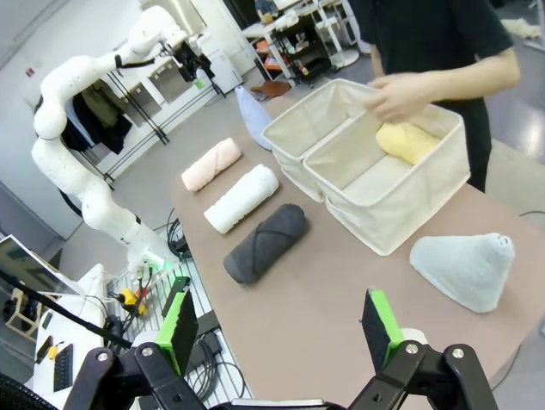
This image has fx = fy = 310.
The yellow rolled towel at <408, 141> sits 63.1 cm from the camera.
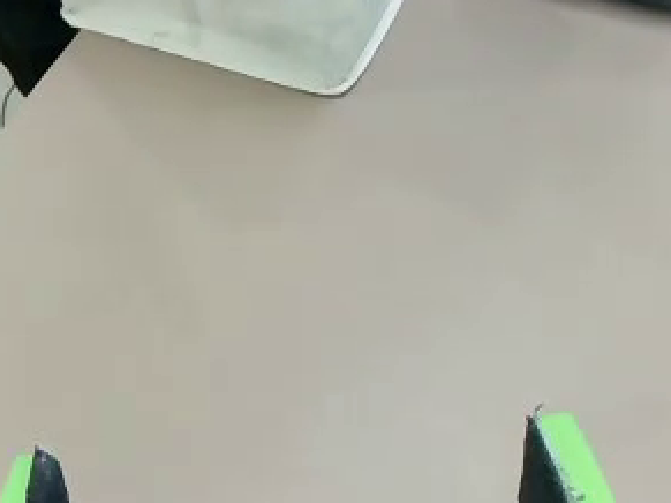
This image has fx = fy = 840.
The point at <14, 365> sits 52.8 cm from the camera.
